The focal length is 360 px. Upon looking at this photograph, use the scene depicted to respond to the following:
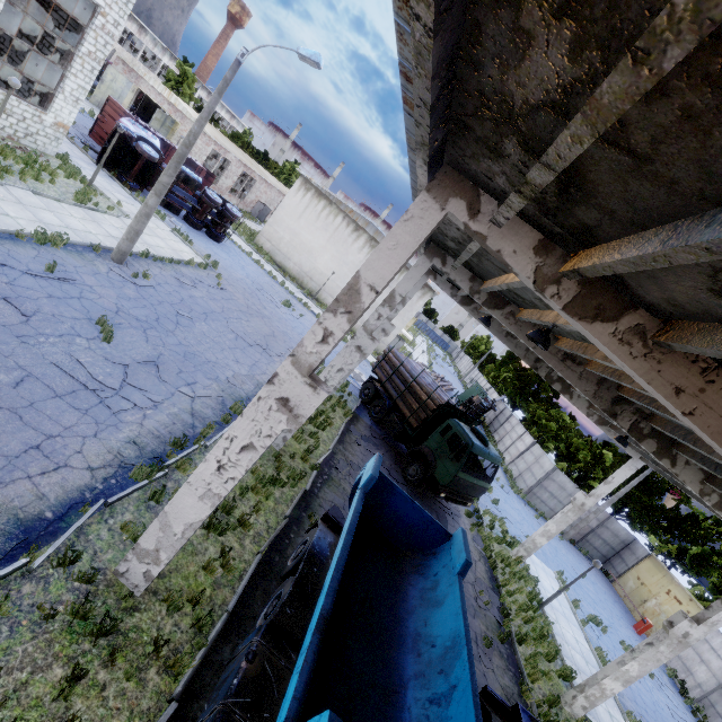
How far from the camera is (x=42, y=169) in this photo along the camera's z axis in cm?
1517

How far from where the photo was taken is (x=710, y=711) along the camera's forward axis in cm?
1894

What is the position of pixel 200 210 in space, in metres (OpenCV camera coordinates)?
(-11.15, -10.45, 25.05)

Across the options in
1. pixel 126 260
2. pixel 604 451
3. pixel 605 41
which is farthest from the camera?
pixel 604 451

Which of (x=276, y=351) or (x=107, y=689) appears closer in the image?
(x=107, y=689)

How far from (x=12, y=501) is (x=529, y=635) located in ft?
52.5

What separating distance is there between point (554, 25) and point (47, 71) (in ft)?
82.9

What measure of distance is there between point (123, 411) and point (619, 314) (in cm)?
1004

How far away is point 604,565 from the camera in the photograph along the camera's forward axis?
29.7 meters

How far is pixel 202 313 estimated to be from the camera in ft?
52.2

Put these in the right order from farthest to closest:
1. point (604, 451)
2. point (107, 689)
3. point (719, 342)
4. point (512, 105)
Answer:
point (604, 451), point (107, 689), point (719, 342), point (512, 105)

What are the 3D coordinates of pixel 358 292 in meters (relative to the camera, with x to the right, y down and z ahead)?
(-0.04, -0.87, 4.58)

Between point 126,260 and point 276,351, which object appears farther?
point 276,351

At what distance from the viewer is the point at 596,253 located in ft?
11.4

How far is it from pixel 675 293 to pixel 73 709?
27.6 feet

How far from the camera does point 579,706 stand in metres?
11.5

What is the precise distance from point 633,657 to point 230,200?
50.2m

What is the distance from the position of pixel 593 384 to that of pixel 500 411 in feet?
126

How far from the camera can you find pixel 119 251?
13.9 meters

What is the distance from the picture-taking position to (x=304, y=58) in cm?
1180

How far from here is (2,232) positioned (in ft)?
35.6

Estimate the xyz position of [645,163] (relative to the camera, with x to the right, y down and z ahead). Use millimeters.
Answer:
(1746, -1214, 2213)
